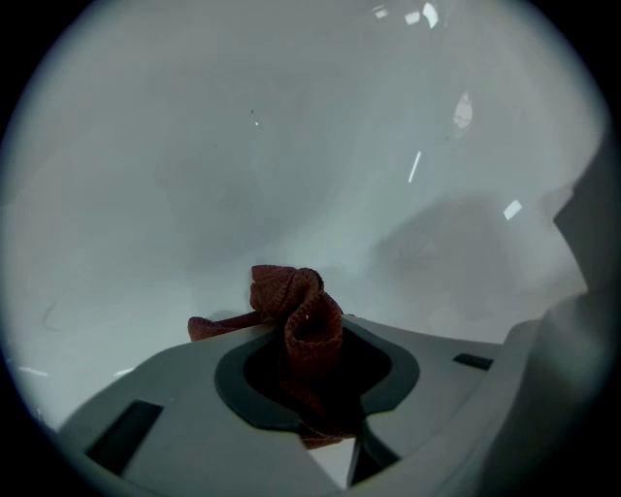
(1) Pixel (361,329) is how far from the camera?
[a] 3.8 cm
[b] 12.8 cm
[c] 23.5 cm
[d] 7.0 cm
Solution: [d]
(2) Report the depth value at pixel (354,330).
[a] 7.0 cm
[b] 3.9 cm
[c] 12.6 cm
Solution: [a]
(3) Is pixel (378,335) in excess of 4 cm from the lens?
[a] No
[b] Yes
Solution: [b]
